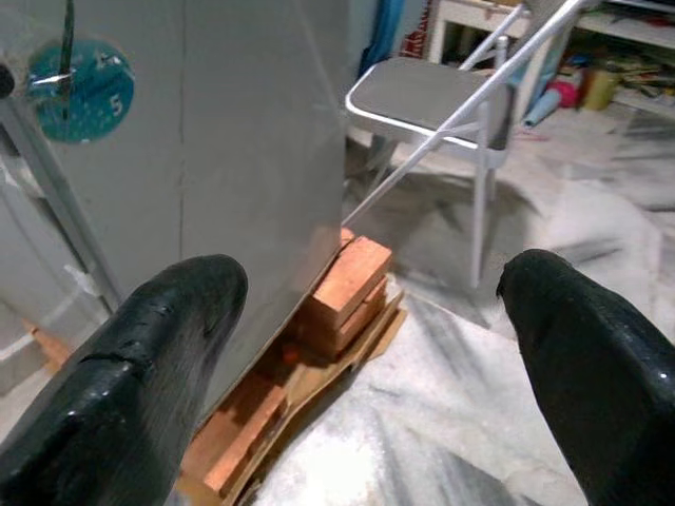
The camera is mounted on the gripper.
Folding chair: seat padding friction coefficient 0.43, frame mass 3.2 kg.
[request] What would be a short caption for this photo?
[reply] Gripper near a panel and folding chair
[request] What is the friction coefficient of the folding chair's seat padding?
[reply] The seat padding's friction coefficient is 0.43.
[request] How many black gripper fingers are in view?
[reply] There are two black gripper fingers in view.
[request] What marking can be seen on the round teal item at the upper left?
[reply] A white number 5
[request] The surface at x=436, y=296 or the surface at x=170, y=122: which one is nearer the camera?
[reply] surface at x=170, y=122
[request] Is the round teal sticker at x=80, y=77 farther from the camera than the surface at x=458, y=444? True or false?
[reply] False.
